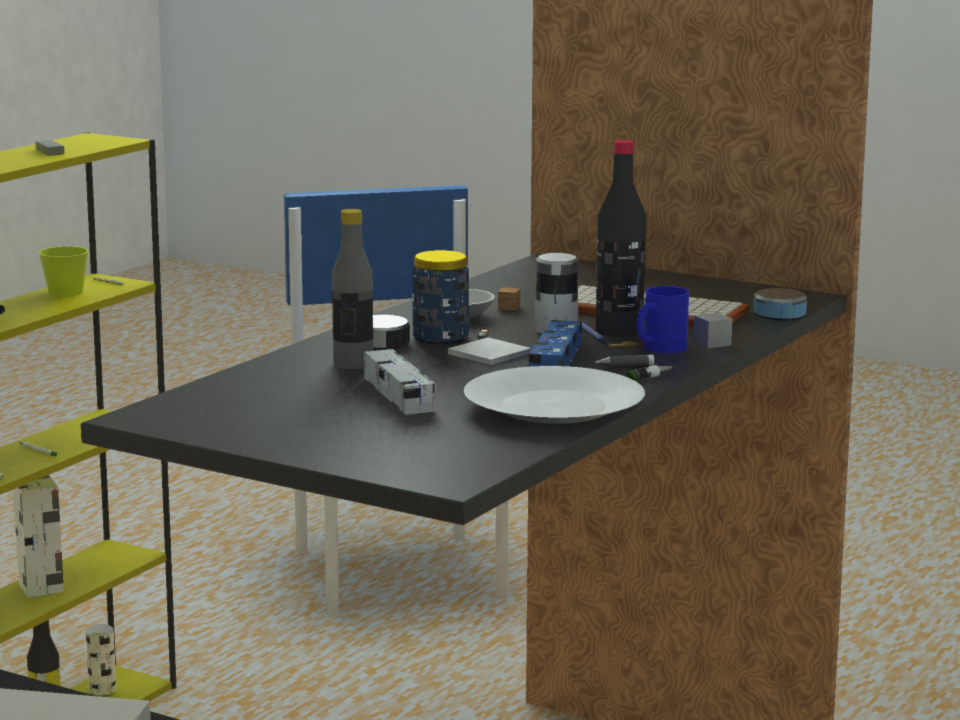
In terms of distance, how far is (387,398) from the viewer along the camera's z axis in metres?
2.885

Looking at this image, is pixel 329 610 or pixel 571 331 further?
pixel 329 610

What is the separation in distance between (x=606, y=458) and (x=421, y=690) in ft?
2.141

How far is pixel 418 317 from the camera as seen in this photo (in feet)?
10.388

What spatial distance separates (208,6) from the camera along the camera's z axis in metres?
7.437

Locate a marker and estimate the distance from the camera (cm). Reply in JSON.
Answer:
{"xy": [647, 372], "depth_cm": 297.9}

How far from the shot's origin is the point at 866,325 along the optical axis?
6.445m

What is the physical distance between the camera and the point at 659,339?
3120 mm

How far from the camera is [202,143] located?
24.921 feet

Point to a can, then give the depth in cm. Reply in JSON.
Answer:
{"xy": [390, 332], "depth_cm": 312.7}

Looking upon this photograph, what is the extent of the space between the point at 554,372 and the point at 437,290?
0.283 meters

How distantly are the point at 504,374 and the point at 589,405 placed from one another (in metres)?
0.151

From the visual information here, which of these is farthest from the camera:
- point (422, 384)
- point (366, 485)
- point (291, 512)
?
point (291, 512)

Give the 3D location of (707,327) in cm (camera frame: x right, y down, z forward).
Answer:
(34.7, -5.0, 314.5)

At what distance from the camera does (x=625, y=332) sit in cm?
321.3

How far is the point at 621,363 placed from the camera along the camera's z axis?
9.971 ft

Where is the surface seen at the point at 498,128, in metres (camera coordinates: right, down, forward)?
(0.062, -0.781, 6.948)

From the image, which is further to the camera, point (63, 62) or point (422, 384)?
point (63, 62)

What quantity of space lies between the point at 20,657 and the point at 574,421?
189.0cm
